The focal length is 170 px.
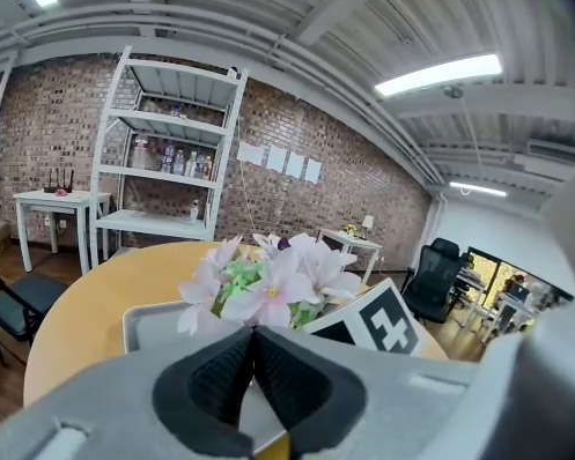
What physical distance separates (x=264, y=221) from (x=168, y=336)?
2020 millimetres

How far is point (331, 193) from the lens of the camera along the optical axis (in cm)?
261.0

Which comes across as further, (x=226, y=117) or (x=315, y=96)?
(x=315, y=96)

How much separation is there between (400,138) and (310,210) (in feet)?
6.611

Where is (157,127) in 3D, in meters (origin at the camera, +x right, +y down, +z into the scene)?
(-1.092, -0.945, 1.173)

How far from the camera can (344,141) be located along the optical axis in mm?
2499

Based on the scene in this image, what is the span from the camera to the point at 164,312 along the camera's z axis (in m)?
0.236

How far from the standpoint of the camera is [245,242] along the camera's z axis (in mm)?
2143

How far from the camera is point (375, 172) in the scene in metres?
2.989

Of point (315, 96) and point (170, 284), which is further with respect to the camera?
point (315, 96)

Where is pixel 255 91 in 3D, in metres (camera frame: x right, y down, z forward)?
(-0.311, -1.616, 1.741)

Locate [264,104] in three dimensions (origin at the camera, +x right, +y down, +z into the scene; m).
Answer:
(-0.220, -1.486, 1.834)

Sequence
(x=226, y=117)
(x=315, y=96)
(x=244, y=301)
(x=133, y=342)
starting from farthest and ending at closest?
1. (x=315, y=96)
2. (x=226, y=117)
3. (x=133, y=342)
4. (x=244, y=301)

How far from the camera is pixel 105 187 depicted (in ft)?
3.911

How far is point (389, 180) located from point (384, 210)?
1.929 feet

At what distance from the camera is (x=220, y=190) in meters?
1.234

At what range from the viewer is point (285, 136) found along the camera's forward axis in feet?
6.752

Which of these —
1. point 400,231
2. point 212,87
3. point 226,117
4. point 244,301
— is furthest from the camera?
point 400,231

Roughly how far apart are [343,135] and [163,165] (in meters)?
2.408

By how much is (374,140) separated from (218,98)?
2.555m

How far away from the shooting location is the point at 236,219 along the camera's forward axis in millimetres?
2009

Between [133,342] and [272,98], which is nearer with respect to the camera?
[133,342]

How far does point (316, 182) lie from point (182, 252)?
2.179m
